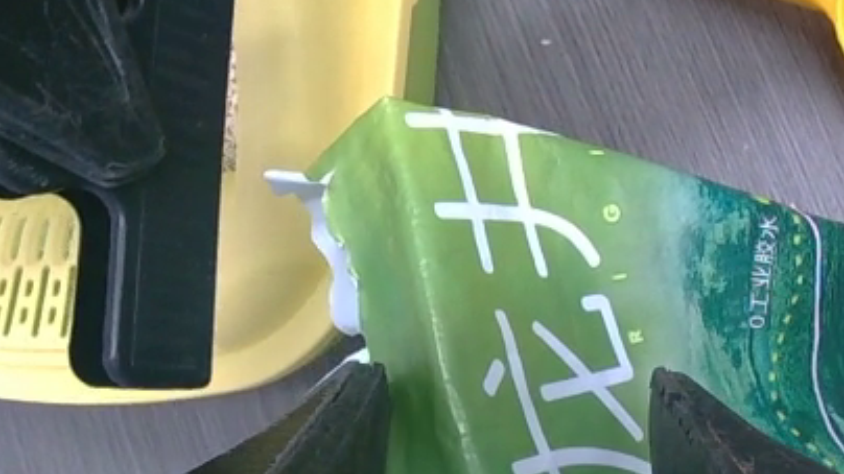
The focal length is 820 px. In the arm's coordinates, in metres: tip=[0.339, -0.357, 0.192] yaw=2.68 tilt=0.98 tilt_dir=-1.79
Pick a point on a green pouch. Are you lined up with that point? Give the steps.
Green pouch: pixel (527, 270)
Spot straight below the gripper: (518, 386)
Gap right in the picture ≈ 0.000 m
Gap up in the picture ≈ 0.021 m
Picture right, in the arm's axes = (cos(yaw), sin(yaw)) = (cos(2.68), sin(2.68)) = (-0.895, 0.445)
Picture up, in the arm's axes = (-sin(yaw), cos(yaw)) = (-0.445, -0.895)
Move = gap right * picture right + gap up * picture up = 0.000 * (-0.895, 0.445) + 0.021 * (-0.445, -0.895) = (-0.009, -0.019) m
Target = tip + move = (0.339, -0.357) + (-0.009, -0.019) = (0.330, -0.376) m
Length of the move = sqrt((-0.009)^2 + (-0.019)^2) = 0.021 m
Lined up (within 0.02 m)? 0.021 >= 0.02, so no
